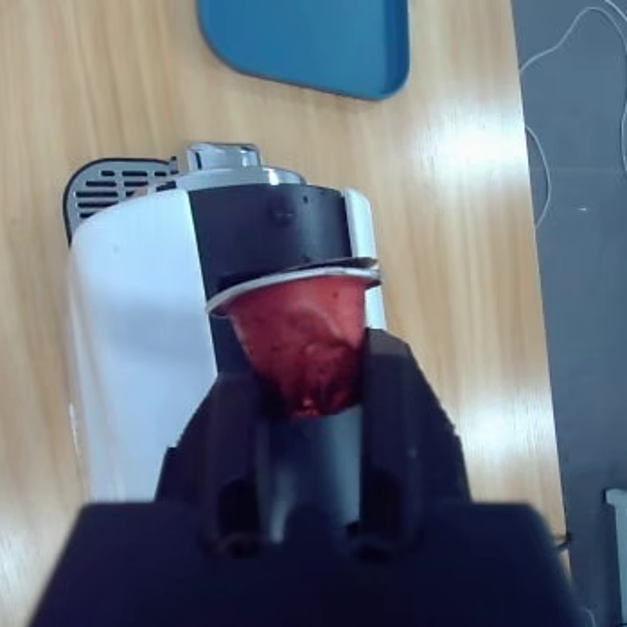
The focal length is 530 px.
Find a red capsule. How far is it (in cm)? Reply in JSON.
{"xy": [299, 345], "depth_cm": 10.1}
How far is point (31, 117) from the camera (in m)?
0.32
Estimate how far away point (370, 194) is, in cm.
42.0
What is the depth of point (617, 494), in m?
1.66
